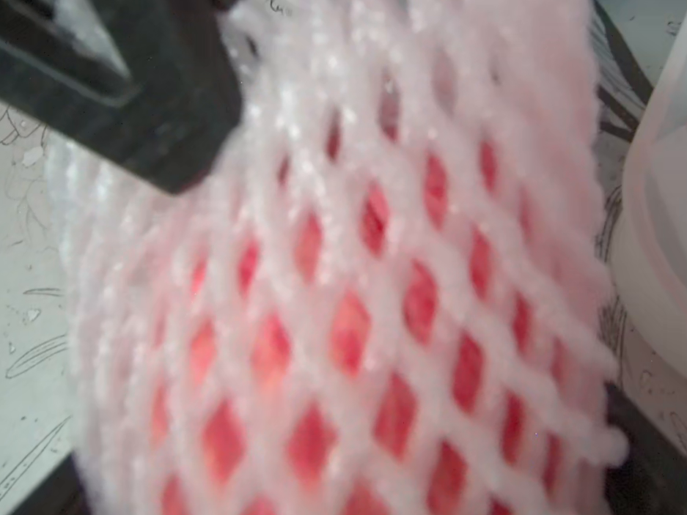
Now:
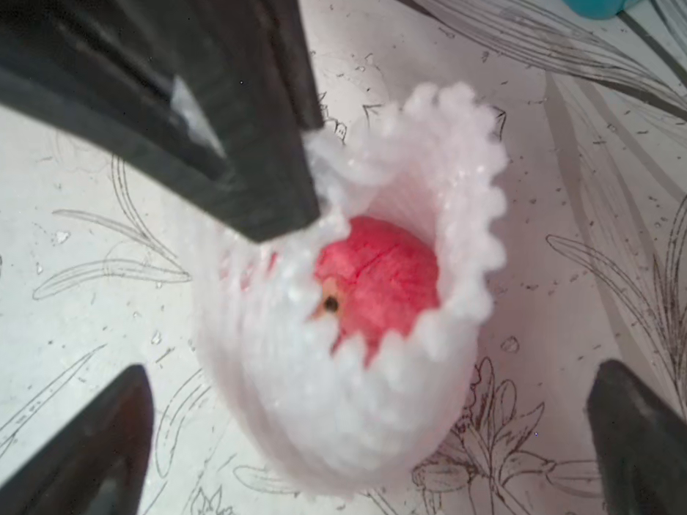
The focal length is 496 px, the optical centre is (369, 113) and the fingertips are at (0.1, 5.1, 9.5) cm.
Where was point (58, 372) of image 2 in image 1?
[31, 446]
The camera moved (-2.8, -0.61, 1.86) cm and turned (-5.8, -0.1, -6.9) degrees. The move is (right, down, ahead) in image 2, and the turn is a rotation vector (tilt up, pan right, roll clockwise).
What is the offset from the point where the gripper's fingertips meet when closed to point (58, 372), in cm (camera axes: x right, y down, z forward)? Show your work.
In image 1: (31, 446)
Lens distortion: small
Corrected for the turn = (31, 446) rotated by (5.8, 0.1, 6.9) degrees = (18, 338)
Disparity in x = 18 - 58 = -40 px
Pixels from centre = 18 - 369 = -351 px
Depth = (focal length * move right - pixels from centre * move ahead) / disparity = (496 * (-2.8) - (-351) * 1.86) / (-40) = (-1388.8 - (-652.86)) / (-40) = -735.94 / (-40) = 18.4 cm
Right of the camera ≈ -11.6 cm
Down from the camera ≈ 9.0 cm
From the fingertips = (right, down, depth) - fingertips = (-11.6, 9.0, 18.4) - (0.1, 5.1, 9.5) = (-11.7, 3.9, 8.9) cm
Between the fingers? no
